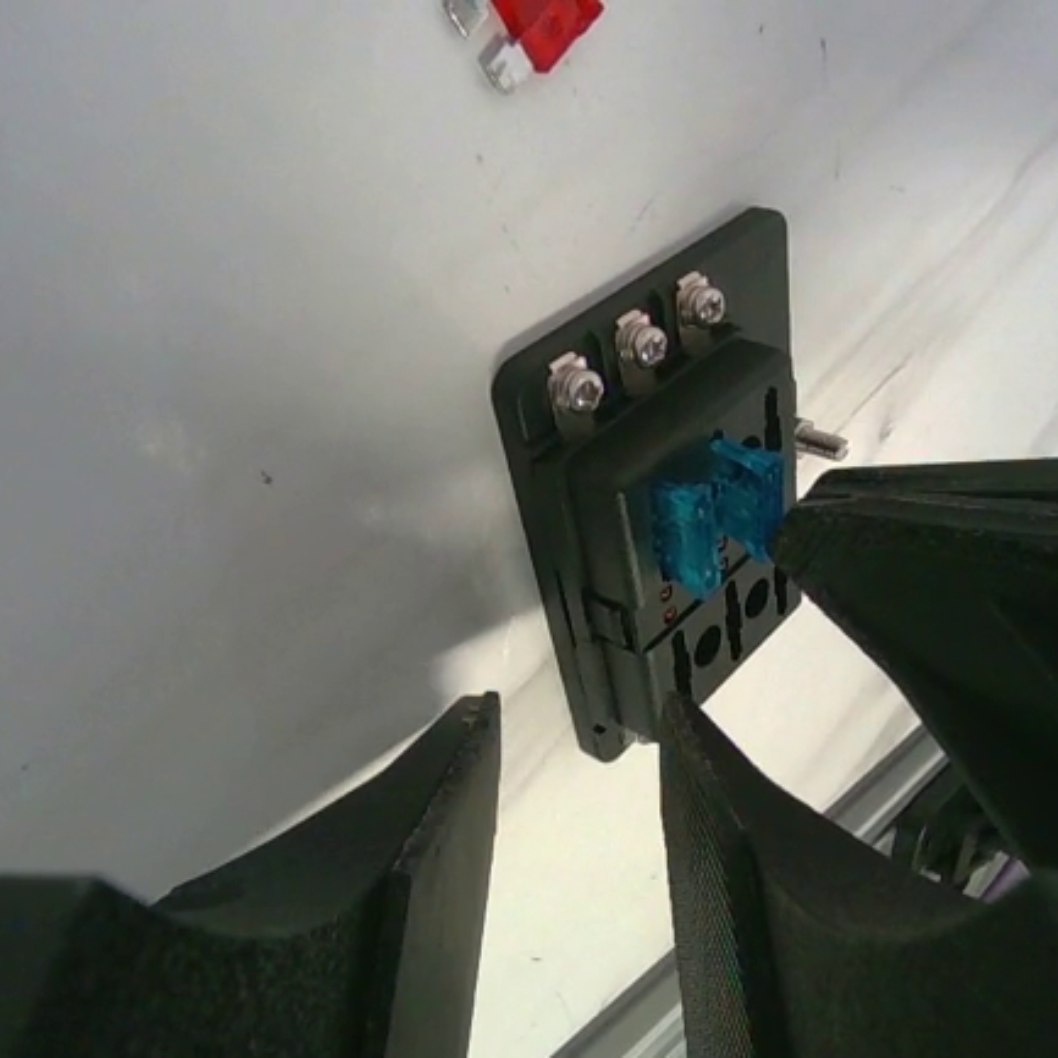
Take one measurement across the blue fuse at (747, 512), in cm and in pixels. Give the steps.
True size ≈ 1.6 cm
Edge pixels: (747, 448), (747, 548)
Size in the image = 548 - 448 = 100 px
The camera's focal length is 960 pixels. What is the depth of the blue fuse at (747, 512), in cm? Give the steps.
Distance = focal length × true size / size in the image = 960 × 1.6 / 100 = 15.4 cm
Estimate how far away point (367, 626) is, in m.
0.137
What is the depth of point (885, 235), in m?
0.210
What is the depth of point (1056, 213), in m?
0.281
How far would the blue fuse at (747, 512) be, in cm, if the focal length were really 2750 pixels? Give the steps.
Distance = focal length × true size / size in the image = 2750 × 1.6 / 100 = 44.0 cm
